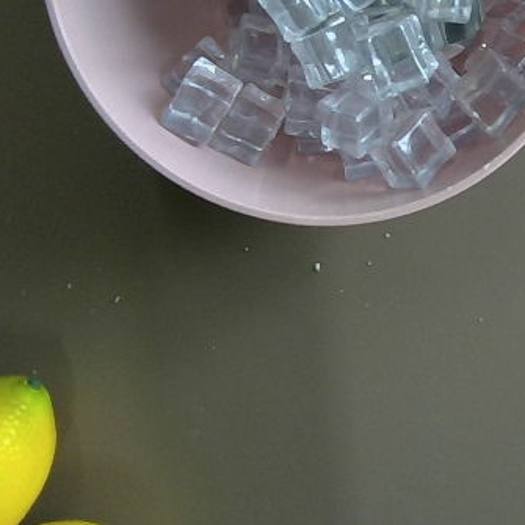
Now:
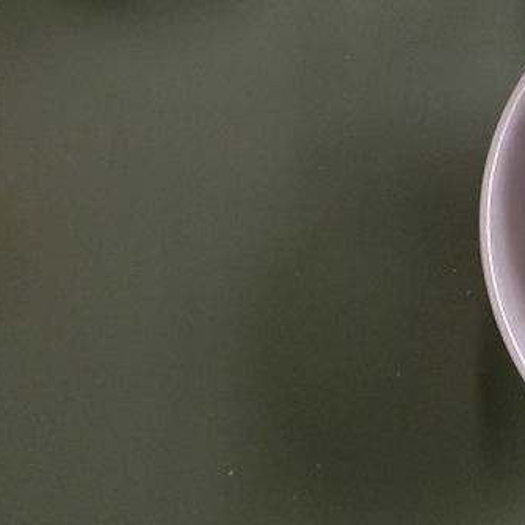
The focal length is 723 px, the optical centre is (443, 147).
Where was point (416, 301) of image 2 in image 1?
hidden
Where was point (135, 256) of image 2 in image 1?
out of view
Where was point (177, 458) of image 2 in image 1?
out of view
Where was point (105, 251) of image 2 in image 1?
out of view
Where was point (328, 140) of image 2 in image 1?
out of view
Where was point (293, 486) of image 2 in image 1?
out of view
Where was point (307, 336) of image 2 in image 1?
out of view
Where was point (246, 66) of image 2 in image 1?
out of view
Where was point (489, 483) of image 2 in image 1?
[171, 222]
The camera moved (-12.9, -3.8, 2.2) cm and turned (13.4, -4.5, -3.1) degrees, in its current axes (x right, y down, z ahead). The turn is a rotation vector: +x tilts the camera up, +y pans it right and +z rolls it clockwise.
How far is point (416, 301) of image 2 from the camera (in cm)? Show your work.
Match in image 1: hidden, so can't triangulate
Depth by eye ≈ 33.8 cm
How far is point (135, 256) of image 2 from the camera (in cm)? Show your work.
Match in image 1: out of view, so can't triangulate
Depth by eye ≈ 34.9 cm
